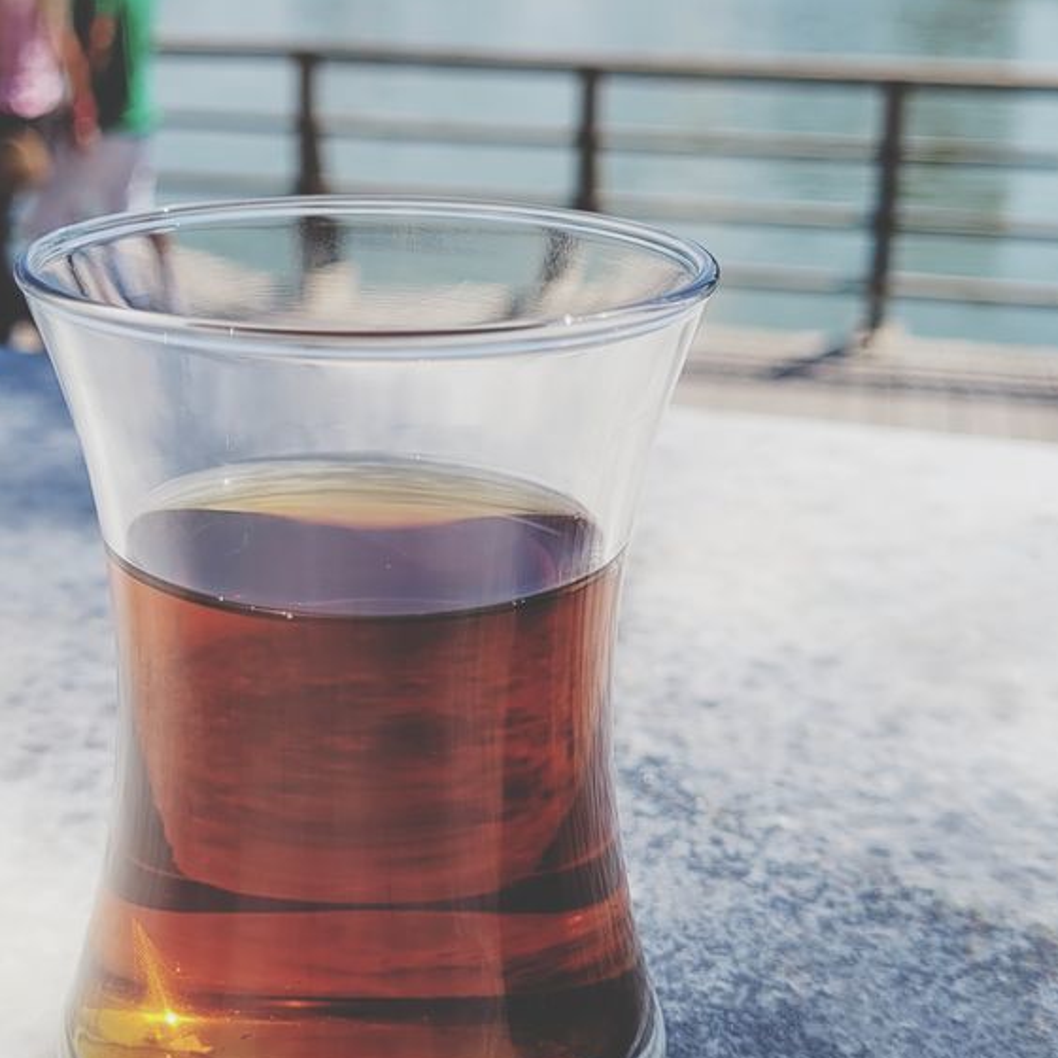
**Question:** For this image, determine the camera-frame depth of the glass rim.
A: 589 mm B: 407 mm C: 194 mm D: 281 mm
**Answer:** C

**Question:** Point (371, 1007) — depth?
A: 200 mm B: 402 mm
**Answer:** A

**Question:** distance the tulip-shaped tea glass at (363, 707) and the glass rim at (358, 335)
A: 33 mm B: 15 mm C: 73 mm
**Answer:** A

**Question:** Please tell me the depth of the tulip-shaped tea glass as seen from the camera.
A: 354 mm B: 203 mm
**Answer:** B

